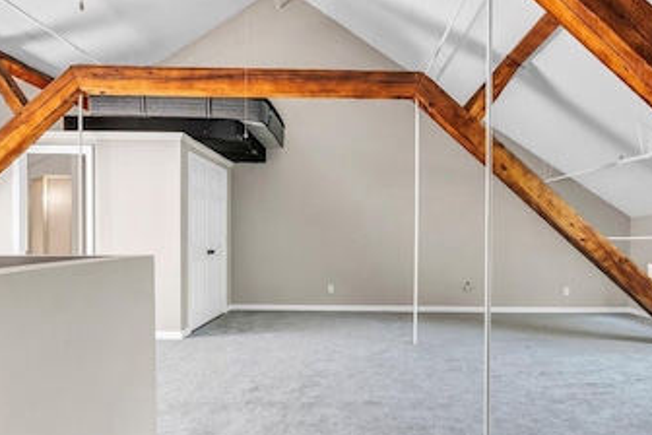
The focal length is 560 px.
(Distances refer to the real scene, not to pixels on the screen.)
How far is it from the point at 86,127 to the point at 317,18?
12.2 feet

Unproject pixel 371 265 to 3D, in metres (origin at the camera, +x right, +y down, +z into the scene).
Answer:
(0.68, 0.71, 7.99)

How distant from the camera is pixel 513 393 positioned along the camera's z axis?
367 cm

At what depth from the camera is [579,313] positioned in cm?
762

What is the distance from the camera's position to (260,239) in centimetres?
807

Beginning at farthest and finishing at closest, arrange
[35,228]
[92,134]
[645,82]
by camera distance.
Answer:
1. [35,228]
2. [92,134]
3. [645,82]

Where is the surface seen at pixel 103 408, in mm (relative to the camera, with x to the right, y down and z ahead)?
(-803, 699, 2015)

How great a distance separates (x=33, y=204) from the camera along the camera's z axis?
8.95m

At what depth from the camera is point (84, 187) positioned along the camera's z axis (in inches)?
253

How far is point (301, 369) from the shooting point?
4.39m

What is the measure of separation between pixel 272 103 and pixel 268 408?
5.11 metres

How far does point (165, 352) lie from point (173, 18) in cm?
443

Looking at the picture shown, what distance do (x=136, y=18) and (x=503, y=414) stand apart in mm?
6131

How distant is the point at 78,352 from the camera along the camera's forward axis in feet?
6.07

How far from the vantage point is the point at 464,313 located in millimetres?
7765

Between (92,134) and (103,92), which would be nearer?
(103,92)

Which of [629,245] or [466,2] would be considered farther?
[629,245]

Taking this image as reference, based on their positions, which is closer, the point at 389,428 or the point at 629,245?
the point at 389,428

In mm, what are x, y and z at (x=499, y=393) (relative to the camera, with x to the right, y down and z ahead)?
(1193, 1207, 3675)

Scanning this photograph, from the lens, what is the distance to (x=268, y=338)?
579 cm

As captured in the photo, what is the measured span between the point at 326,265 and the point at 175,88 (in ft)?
12.0

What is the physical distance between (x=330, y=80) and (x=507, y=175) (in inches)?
73.5

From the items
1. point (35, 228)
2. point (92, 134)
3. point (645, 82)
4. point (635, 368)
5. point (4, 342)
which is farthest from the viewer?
point (35, 228)
